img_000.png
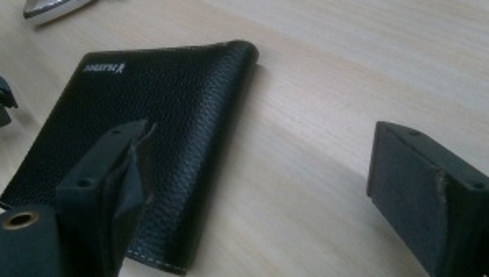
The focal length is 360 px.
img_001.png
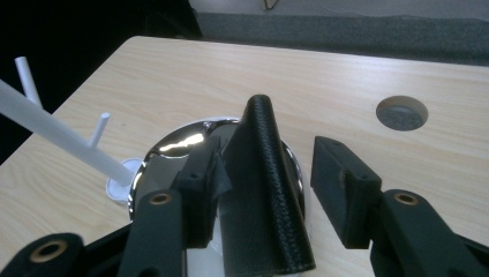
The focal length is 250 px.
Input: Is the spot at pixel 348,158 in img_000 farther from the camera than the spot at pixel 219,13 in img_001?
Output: No.
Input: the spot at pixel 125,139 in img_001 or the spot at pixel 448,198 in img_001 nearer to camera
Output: The spot at pixel 448,198 in img_001.
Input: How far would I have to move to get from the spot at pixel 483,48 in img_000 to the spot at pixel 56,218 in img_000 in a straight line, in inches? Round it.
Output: 6 inches.
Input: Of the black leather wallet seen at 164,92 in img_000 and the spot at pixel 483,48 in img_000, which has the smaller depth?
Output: The spot at pixel 483,48 in img_000.
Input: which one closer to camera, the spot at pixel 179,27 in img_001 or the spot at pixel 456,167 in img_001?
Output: The spot at pixel 456,167 in img_001.
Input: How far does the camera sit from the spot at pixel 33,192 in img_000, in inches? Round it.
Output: 7 inches.
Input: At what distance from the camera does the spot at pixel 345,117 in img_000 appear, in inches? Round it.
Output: 5 inches.
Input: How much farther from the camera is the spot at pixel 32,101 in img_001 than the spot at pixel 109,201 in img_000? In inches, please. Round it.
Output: 6 inches.
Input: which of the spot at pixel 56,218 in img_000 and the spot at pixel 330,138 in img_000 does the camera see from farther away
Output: The spot at pixel 330,138 in img_000.
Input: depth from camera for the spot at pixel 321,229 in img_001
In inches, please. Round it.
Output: 9 inches.
